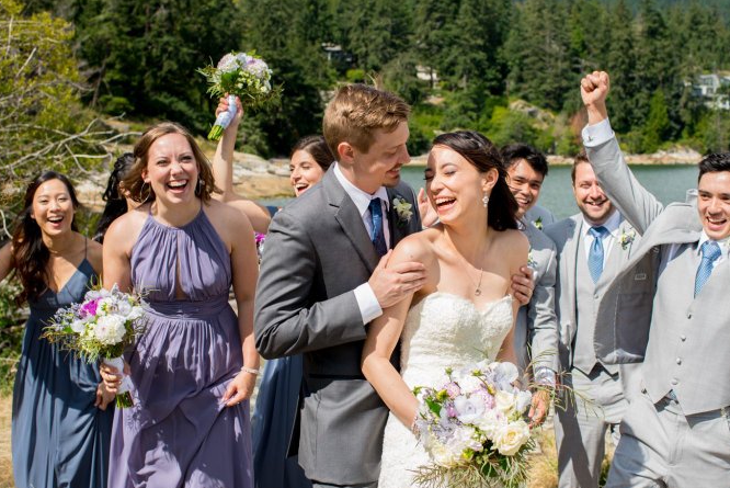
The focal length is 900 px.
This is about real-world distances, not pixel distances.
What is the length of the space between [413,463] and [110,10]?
2172 inches

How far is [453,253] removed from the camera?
3.78 metres

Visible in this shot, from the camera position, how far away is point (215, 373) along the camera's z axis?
15.9 feet

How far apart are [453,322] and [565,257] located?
223 centimetres

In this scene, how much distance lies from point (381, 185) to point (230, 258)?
1512mm

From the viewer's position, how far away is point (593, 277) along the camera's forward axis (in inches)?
220

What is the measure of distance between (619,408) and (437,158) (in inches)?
99.1

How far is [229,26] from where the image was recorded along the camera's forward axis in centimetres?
6843

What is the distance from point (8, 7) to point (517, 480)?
1162 cm

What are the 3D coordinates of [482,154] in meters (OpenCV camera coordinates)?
(0.48, -0.37, 3.69)

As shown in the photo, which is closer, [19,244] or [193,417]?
[193,417]

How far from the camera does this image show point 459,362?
3.73 meters

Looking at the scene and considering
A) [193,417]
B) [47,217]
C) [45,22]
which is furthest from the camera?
[45,22]

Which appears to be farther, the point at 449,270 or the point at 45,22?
the point at 45,22

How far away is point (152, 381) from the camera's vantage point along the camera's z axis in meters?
4.80

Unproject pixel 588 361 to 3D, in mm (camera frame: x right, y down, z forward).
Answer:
(1381, 726, 5523)

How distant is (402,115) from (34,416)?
356 centimetres

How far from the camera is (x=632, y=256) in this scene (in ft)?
15.0

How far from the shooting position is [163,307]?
489 centimetres

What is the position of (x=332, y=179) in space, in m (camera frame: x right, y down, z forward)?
(-0.13, -0.26, 3.70)

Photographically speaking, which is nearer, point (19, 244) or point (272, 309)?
point (272, 309)

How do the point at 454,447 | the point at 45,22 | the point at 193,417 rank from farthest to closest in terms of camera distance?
the point at 45,22, the point at 193,417, the point at 454,447

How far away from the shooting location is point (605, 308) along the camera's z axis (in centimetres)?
478
